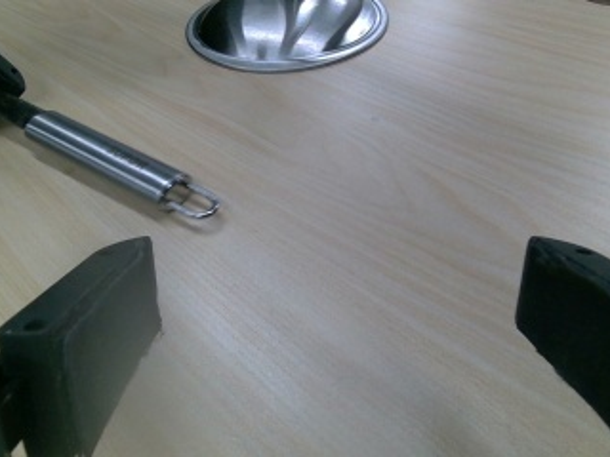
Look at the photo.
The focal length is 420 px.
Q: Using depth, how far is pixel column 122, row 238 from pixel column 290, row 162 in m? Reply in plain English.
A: About 0.086 m apart.
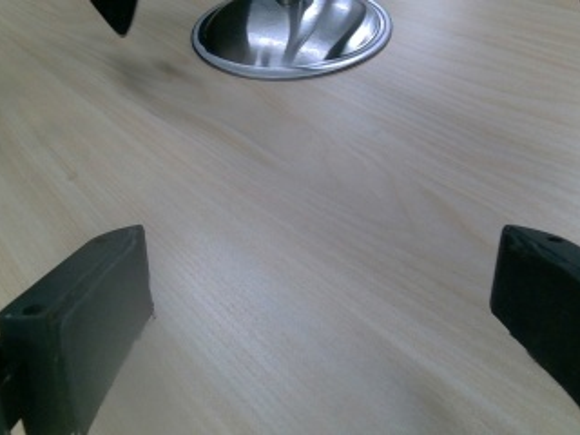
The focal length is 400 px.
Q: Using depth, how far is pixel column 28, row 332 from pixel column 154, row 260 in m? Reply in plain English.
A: About 0.110 m apart.
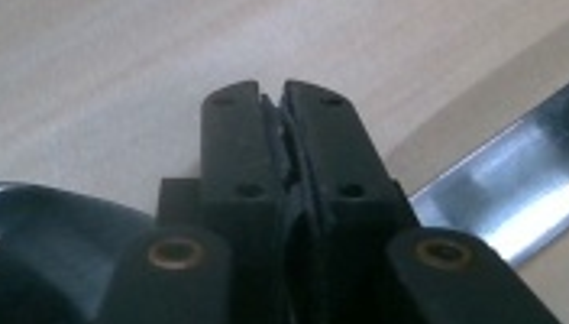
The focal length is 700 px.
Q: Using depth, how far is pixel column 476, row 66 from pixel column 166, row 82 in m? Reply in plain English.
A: About 0.057 m apart.
